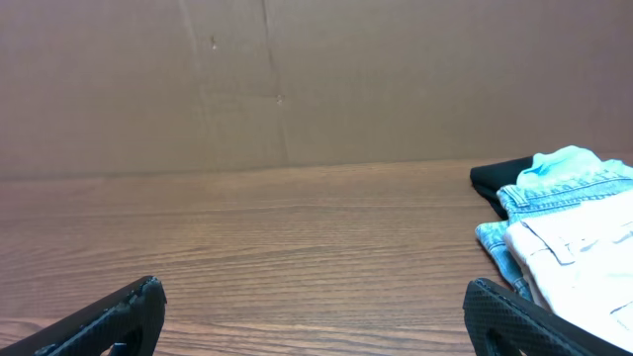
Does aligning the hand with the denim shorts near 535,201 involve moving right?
Yes.
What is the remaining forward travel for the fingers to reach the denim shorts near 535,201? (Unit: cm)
25.2 cm.
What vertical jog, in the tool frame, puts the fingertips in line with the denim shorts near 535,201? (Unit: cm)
10.7 cm down.
